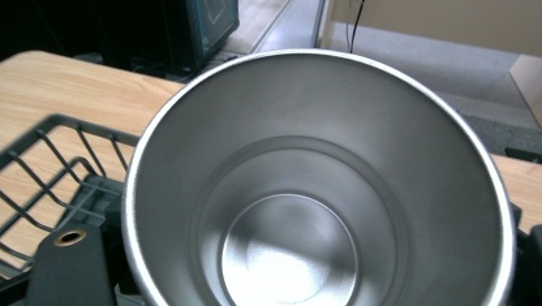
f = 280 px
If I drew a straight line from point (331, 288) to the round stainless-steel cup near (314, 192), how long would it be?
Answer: 0.039 m
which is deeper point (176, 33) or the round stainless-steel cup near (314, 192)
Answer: point (176, 33)
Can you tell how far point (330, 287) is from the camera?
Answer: 0.112 m
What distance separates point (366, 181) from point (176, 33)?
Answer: 1.424 m
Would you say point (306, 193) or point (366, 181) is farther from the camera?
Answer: point (306, 193)
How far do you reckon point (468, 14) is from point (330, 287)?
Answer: 1.440 m
